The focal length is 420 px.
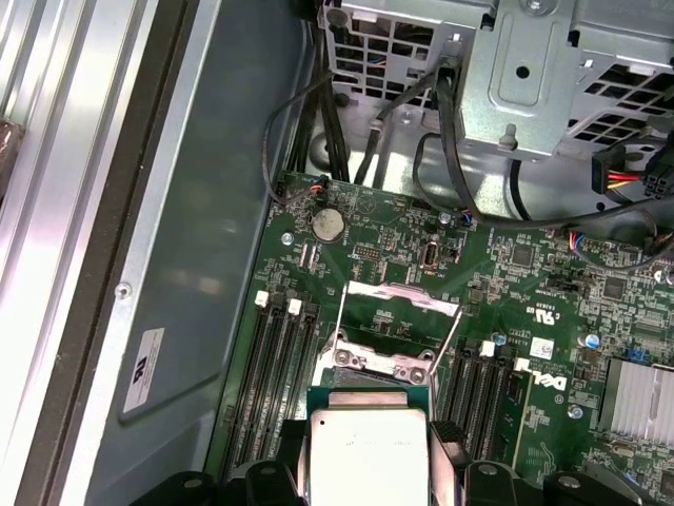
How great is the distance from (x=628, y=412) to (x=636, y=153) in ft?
0.535

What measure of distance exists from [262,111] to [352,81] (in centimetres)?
7.5

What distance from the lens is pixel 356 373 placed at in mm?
253

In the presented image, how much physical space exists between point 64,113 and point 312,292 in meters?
0.234

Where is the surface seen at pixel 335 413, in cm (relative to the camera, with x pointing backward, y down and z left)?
(-14.3, 5.3, 0.1)

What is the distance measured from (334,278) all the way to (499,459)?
140 mm

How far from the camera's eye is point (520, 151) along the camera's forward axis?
0.186 metres

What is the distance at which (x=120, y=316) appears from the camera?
0.385 ft

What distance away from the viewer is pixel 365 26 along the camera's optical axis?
209mm

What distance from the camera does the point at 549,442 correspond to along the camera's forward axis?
247 millimetres

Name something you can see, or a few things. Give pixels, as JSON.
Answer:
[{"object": "cpu cover", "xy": [404, 292]}]

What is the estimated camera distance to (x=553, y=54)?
7.34 inches

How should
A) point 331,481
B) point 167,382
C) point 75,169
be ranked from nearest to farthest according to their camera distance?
point 331,481, point 167,382, point 75,169

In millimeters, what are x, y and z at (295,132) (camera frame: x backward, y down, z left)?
(-292, -89, 29)

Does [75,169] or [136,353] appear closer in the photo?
[136,353]

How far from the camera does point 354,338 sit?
0.260m

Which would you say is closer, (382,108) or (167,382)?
(167,382)

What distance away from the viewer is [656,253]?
0.811 ft
